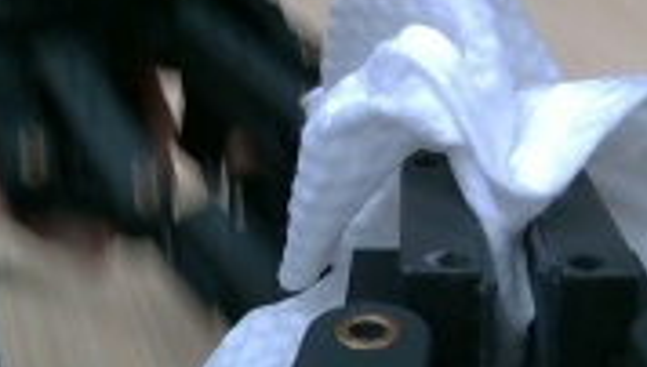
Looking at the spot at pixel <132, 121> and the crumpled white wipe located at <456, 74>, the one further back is the spot at pixel <132, 121>.
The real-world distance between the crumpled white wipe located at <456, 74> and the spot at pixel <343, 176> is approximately 0.7 inches.
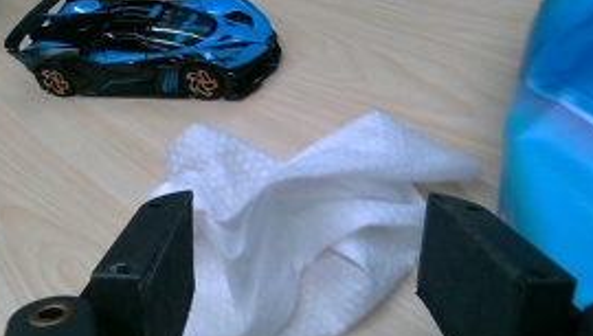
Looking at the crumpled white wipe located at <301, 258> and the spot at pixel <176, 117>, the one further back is the spot at pixel <176, 117>.
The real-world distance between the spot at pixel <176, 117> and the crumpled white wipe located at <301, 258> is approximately 4.5 inches.
